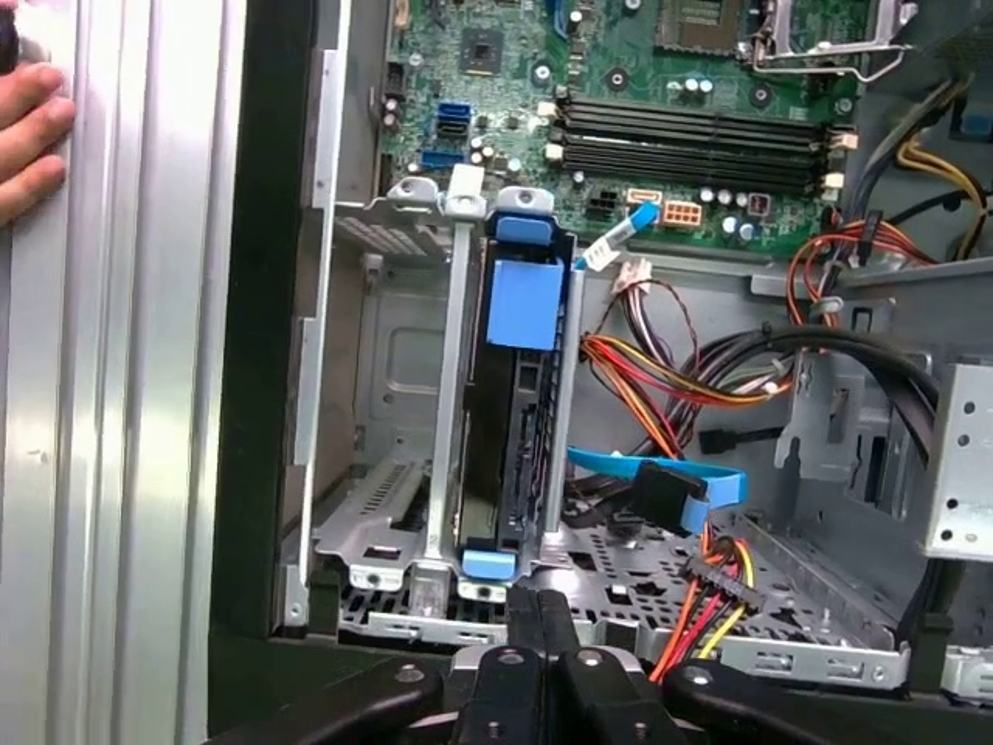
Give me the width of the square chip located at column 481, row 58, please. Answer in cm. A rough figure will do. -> 2 centimetres
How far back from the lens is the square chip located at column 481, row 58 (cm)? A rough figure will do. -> 32 centimetres
